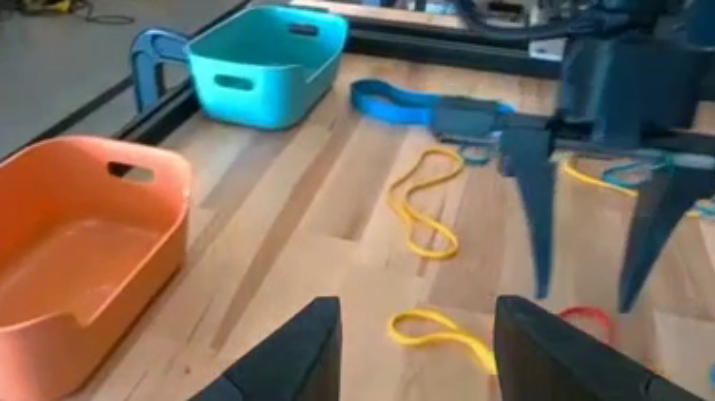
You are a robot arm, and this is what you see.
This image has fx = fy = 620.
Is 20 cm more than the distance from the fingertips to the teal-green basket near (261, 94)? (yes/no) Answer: No
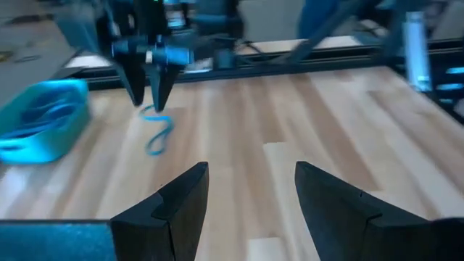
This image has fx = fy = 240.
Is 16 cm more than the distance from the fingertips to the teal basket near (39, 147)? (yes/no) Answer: No
